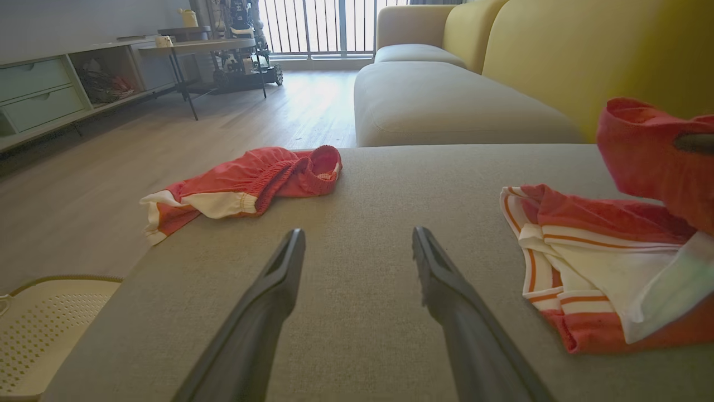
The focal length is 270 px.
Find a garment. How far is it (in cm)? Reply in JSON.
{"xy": [234, 190], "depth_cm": 32.3}
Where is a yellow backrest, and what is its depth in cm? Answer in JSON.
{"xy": [581, 52], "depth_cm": 74.1}
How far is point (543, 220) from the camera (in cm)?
24.6
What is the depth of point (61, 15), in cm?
174.3
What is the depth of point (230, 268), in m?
0.26
